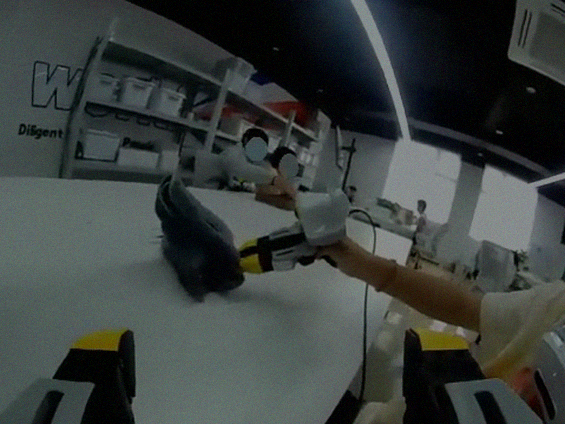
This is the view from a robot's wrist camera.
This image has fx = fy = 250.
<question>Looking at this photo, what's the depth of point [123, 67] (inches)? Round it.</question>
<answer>76</answer>
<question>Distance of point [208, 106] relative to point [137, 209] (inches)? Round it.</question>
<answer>109</answer>
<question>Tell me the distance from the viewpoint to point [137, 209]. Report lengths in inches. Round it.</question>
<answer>27</answer>
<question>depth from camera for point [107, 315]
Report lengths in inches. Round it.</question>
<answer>9</answer>
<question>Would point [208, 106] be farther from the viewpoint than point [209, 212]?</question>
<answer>yes</answer>
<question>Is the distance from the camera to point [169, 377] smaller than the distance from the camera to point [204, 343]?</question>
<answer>yes</answer>
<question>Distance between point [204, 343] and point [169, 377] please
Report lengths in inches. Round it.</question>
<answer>3</answer>
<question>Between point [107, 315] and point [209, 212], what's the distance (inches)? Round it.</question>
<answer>10</answer>
